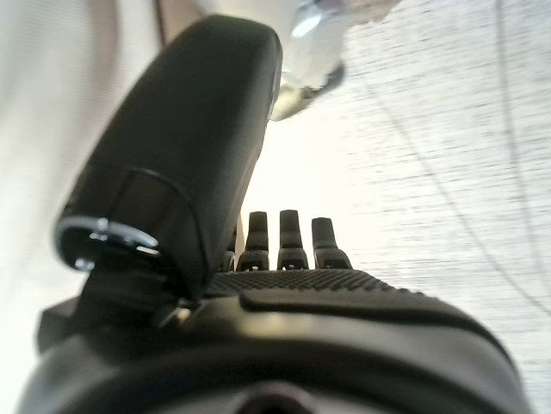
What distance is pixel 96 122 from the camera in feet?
1.241

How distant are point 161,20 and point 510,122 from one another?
2.170ft

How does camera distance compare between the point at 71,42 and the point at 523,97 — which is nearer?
the point at 71,42

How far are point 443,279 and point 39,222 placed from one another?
788 mm

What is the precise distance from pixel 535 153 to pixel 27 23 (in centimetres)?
84.4

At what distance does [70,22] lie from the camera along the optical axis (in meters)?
0.329

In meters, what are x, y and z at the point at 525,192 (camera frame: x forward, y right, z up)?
(0.518, 0.544, 0.025)

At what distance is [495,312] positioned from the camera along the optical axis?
585 mm

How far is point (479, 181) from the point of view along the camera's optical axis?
1.758 feet

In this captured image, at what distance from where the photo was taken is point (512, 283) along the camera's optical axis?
1.837 ft

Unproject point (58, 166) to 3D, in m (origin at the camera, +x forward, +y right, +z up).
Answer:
(0.365, -0.273, 0.054)

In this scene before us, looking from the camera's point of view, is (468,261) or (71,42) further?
(468,261)

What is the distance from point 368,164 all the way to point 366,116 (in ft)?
0.342

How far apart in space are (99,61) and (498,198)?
2.481ft

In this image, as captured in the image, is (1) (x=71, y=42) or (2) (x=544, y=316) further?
(2) (x=544, y=316)

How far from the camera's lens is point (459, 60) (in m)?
0.500

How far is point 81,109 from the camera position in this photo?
36.2 cm

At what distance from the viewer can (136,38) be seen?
1.286 ft

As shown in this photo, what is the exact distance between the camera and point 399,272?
62.7 cm

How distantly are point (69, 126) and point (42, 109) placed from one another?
33mm

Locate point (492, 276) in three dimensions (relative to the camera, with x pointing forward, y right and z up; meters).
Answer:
(0.568, 0.522, -0.155)
